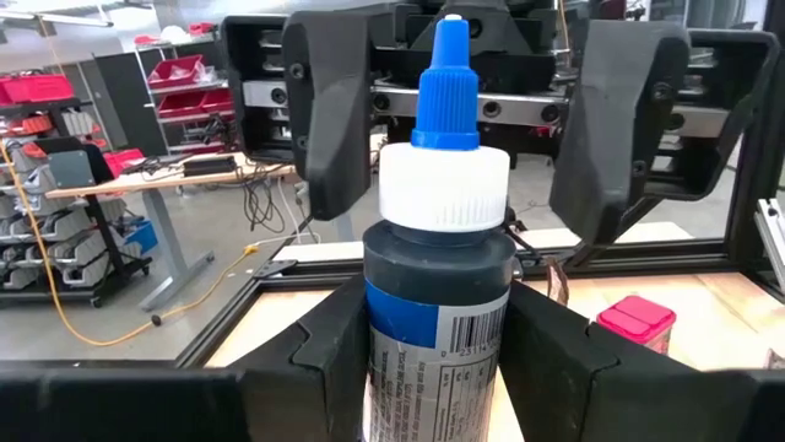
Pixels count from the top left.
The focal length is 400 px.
1. In 3D, how far are the fingertips from the white cap? Answer in cm.
4.2
2. Find the depth of the bottle. Answer in cm.
8.2
3. Please report the up or down distance, in the wrist camera image, between the gripper's pointing line and the bottle. Answer in cm. Positive means down.
-2.2
